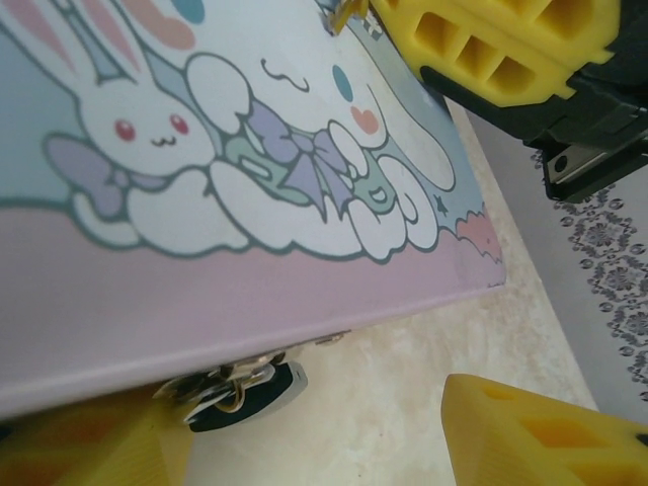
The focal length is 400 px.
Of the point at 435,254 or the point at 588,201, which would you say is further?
the point at 588,201

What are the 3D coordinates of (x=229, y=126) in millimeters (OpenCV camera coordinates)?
(-11, -15, 49)

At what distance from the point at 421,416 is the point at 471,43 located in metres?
0.16

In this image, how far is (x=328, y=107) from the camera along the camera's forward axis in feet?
0.22

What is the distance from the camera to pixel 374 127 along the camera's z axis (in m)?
0.08

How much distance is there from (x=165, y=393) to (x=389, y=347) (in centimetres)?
13.0

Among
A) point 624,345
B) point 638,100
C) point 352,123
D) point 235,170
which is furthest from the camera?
point 624,345

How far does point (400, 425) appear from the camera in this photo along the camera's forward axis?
0.17 metres

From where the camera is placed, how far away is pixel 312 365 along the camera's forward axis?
0.15 meters

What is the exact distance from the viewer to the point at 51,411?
70mm

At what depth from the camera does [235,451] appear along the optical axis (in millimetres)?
114

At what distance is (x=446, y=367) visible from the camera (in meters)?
0.22

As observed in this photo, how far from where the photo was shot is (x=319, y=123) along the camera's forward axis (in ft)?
0.21

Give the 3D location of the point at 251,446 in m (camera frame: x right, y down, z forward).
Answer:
(-0.020, 0.060, 0.118)

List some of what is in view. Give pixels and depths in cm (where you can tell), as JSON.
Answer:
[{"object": "glossy printed tin", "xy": [253, 294]}, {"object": "marbled table", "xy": [405, 405], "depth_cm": 18.3}]

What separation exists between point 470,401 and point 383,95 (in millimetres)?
67

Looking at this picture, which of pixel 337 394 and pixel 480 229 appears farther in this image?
pixel 337 394

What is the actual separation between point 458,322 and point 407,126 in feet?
0.64
